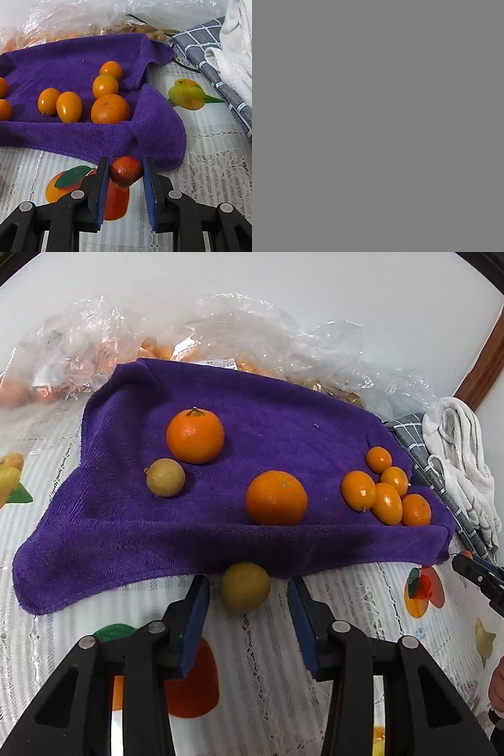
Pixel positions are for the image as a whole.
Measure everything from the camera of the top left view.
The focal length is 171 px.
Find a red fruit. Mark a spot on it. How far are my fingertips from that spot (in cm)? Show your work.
Where the fingertips would meet: at (127, 165), depth ≈ 12.9 cm
Red fruit: at (126, 170), depth ≈ 10.4 cm
Forward = object depth − fingertip depth = 10.4 − 12.9 = -2.5 cm
Right of the fingertips ≈ -0.1 cm
Down from the fingertips ≈ -0.4 cm
Straight-line distance = √(forward² + right² + down²) = √((-2.5)² + (-0.1)² + (-0.4)²) = 2.5 cm
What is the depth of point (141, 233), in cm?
11.7
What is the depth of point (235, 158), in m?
0.149
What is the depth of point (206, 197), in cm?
12.9
